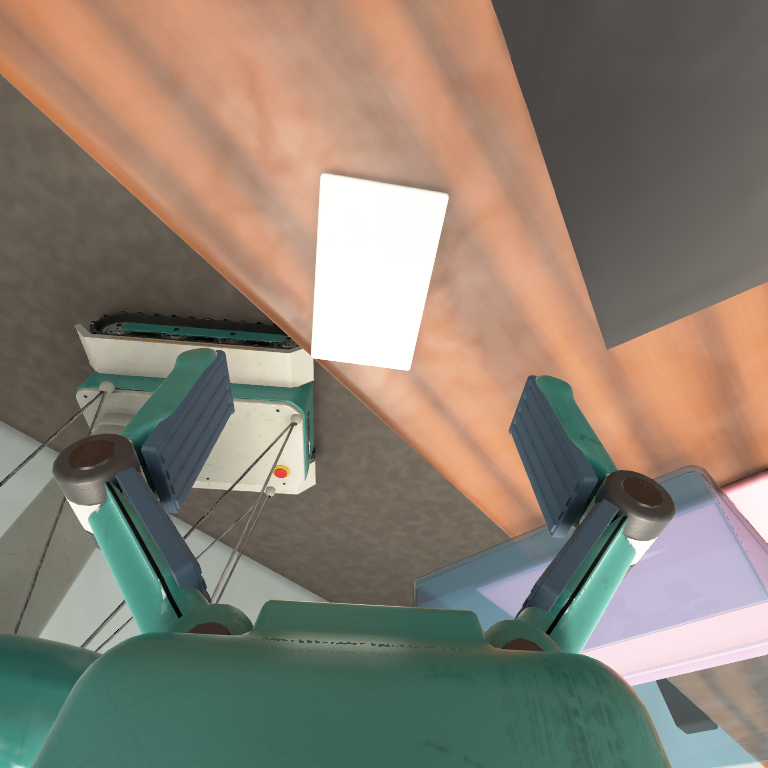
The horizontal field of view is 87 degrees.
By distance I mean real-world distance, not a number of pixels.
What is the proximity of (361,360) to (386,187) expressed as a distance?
0.311 feet

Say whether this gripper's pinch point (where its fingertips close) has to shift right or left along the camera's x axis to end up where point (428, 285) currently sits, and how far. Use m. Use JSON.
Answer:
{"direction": "right", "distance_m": 0.026}

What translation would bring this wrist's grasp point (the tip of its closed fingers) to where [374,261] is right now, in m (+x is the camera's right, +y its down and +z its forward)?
(-0.002, -0.064, 0.068)

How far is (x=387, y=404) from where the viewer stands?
10.38 inches

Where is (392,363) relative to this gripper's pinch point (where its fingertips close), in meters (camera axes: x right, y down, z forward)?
(0.008, -0.015, 0.104)

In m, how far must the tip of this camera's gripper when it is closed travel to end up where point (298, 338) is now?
0.115

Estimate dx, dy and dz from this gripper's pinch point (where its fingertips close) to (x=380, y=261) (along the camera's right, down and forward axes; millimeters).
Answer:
(1, -64, 68)

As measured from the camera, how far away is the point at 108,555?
0.262ft

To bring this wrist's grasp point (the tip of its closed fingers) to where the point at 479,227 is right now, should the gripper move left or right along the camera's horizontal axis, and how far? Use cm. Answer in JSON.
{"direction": "right", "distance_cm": 4.9}

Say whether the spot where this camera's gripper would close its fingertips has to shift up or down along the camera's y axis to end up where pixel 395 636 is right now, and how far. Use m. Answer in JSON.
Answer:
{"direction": "down", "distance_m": 0.032}

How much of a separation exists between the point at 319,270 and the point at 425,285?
2.18 inches

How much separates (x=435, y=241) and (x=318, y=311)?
0.236ft

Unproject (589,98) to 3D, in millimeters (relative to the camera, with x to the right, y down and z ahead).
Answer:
(85, -118, 167)

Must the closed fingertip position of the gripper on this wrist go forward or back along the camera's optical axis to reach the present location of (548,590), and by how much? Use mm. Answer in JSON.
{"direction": "back", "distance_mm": 63}

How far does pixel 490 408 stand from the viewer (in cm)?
26.5

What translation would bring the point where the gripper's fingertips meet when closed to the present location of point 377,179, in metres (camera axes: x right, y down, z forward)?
(0.000, -0.097, 0.050)

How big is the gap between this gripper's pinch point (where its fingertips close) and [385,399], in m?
0.125

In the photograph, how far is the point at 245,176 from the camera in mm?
186

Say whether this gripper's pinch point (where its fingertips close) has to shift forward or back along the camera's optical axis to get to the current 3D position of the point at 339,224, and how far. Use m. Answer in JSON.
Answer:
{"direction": "forward", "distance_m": 0.058}

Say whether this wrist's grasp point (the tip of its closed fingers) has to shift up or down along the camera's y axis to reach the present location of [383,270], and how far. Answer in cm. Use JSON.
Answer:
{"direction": "up", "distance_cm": 6.1}
